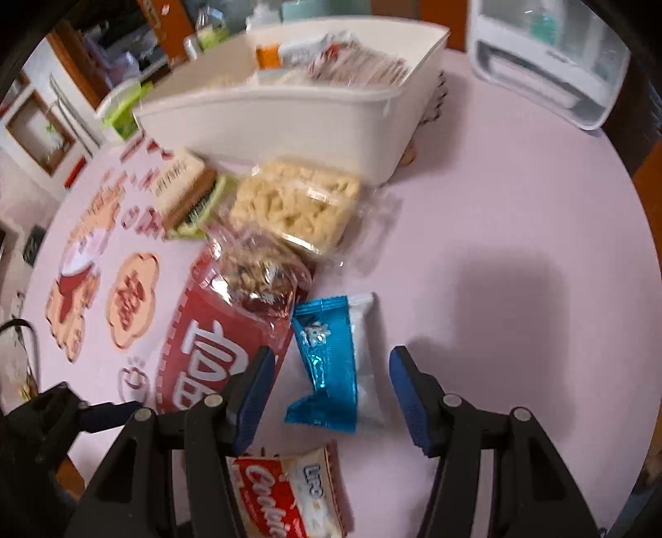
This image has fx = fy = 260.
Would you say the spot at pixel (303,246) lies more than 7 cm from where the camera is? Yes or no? Yes.
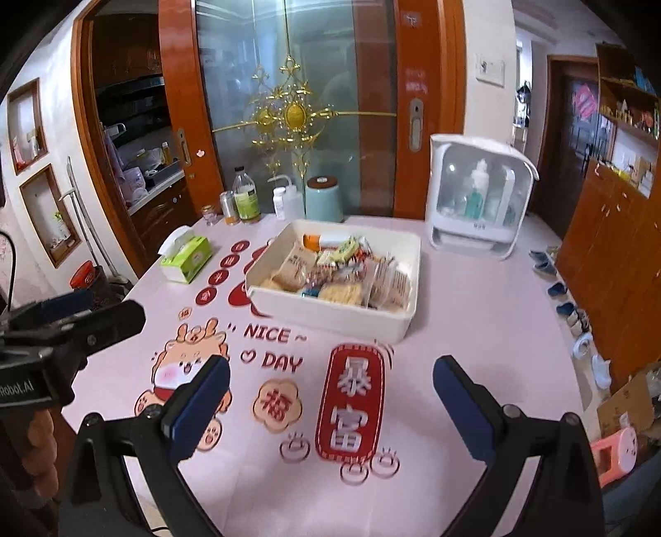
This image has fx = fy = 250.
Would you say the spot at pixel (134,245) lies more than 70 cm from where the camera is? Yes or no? Yes.
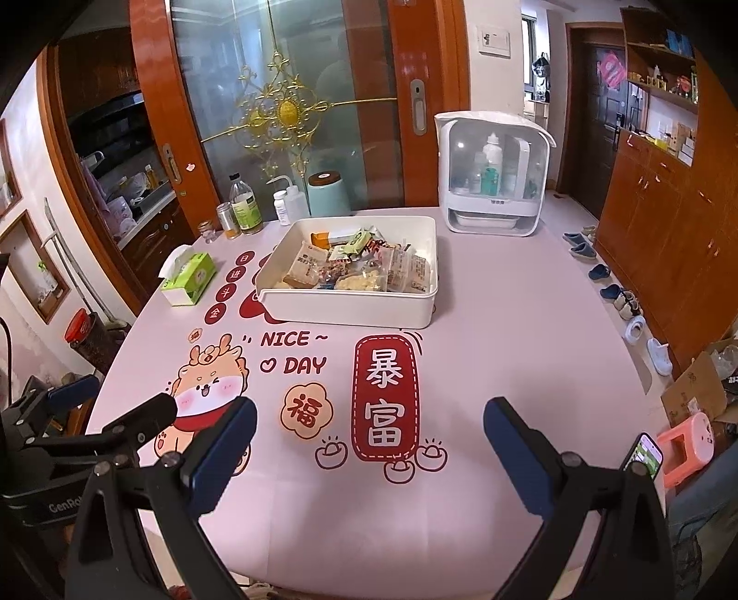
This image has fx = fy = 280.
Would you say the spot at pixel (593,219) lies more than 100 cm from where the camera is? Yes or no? Yes.
